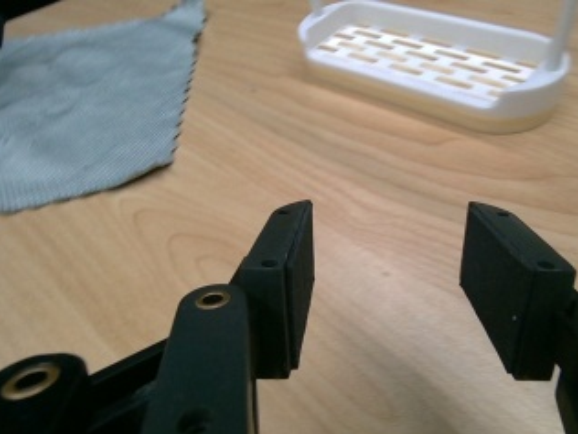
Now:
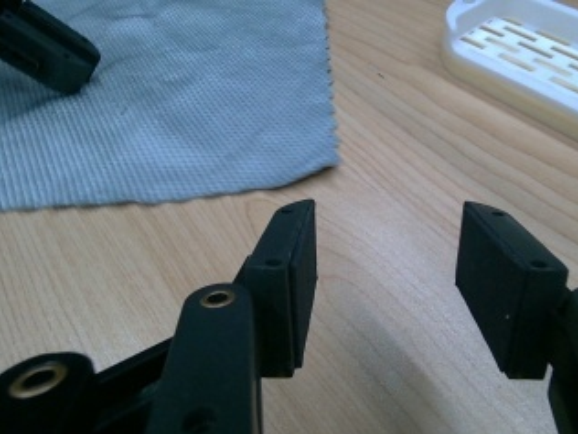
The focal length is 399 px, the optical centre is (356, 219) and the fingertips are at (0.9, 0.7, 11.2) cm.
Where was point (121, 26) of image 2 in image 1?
[22, 72]
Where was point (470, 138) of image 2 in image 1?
[328, 126]
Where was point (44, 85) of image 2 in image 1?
out of view
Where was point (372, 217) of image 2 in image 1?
[242, 204]
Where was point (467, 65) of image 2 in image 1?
[321, 67]
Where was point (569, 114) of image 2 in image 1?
[404, 91]
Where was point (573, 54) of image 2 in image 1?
[410, 43]
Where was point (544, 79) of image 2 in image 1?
[384, 67]
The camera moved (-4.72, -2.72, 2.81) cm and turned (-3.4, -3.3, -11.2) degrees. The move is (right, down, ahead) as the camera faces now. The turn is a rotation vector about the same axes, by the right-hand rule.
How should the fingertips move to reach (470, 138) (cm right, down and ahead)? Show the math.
Same point in image 1: (328, 126)
Lens distortion: small
With the camera's turn undone = (328, 126) rotated by (3.4, 3.3, 11.2) degrees = (372, 99)
Parallax in x = 372 − 470 = -98 px
Pixels from centre = 372 − 356 = 16 px
Depth = (focal length × move right − pixels from centre × move ahead) / parallax = (399 × (-4.72) − 16 × 2.81) / (-98) = (-1883.28 − 44.96) / (-98) = -1928.24 / (-98) = 19.7 cm
Right of the camera = (x − centre x) × depth / focal length = (470 − 356) × 19.7 / 399 = 5.6 cm
Down from the camera = (y − centre y) × depth / focal length = (138 − 219) × 19.7 / 399 = -4.0 cm
Offset = (right, down, depth) − fingertips = (5.6, -4.0, 19.7) − (0.9, 0.7, 11.2) = (4.7, -4.7, 8.5) cm
Would the fingertips close on that exact spot? no
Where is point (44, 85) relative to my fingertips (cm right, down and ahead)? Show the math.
Same point in image 1: out of view, so can't triangulate
Estimated depth ≈ 21.0 cm
Right of the camera ≈ -16.6 cm
Down from the camera ≈ -7.1 cm
Offset = (right, down, depth) − fingertips = (-16.6, -7.1, 21.0) − (0.9, 0.7, 11.2) = (-17.5, -7.8, 9.8) cm
Would the fingertips close on that exact spot? no
